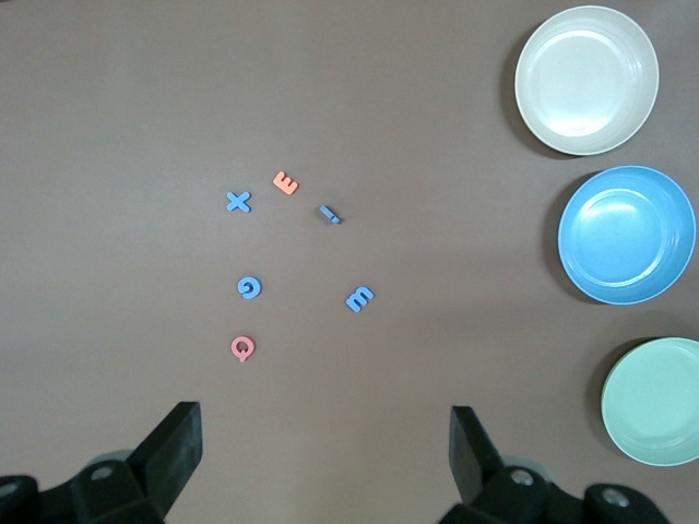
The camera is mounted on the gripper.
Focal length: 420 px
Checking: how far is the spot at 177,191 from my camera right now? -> Estimated at 0.610 m.
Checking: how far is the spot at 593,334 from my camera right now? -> Estimated at 0.636 m.
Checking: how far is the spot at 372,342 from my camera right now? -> Estimated at 0.634 m.
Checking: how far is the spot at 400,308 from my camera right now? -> Estimated at 0.630 m.
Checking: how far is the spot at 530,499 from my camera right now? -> Estimated at 0.096 m.
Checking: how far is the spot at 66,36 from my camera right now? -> Estimated at 0.587 m.
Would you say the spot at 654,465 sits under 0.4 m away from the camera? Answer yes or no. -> No.
